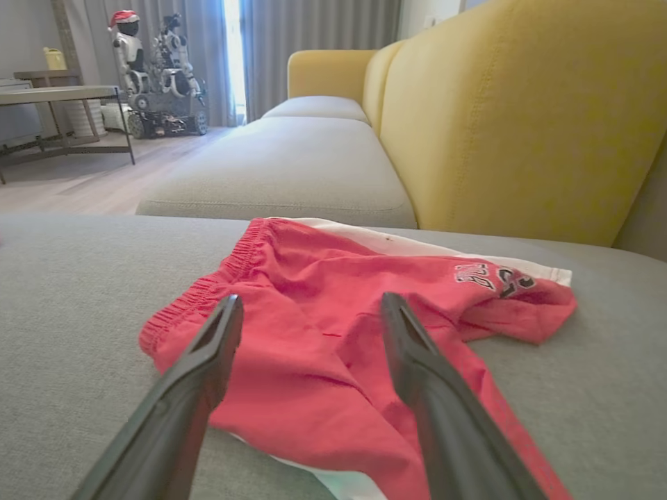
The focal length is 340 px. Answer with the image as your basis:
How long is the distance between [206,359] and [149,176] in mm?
2203

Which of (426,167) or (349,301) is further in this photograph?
(426,167)

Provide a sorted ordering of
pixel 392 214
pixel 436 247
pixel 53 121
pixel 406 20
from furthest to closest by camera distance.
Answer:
pixel 406 20 → pixel 53 121 → pixel 392 214 → pixel 436 247

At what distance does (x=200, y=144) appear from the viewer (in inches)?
111.22

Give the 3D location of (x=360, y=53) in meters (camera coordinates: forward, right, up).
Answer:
(2.673, 0.198, 1.463)

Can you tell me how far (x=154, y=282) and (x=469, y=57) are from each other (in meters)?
0.533

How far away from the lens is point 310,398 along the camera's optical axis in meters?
0.170

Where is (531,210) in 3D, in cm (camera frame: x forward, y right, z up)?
(57.6, 31.6, 6.3)

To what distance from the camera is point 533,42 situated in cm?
48.1

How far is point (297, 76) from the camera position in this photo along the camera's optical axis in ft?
9.097

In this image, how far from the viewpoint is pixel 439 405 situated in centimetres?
7.0

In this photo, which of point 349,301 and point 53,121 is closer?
point 349,301

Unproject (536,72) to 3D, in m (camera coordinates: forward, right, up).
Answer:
(0.492, 0.271, 0.238)

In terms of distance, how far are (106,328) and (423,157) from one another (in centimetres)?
63.3

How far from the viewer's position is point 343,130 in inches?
48.72

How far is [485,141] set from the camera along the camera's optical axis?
538mm

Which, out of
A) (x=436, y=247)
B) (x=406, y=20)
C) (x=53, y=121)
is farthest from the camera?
(x=406, y=20)

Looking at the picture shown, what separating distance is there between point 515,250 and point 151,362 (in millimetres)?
400

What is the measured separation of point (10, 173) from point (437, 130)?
2563 mm

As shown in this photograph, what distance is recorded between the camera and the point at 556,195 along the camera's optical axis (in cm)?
56.4

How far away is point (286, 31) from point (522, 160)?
3459mm

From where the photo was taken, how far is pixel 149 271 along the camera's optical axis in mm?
311

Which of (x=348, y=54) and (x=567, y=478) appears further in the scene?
(x=348, y=54)
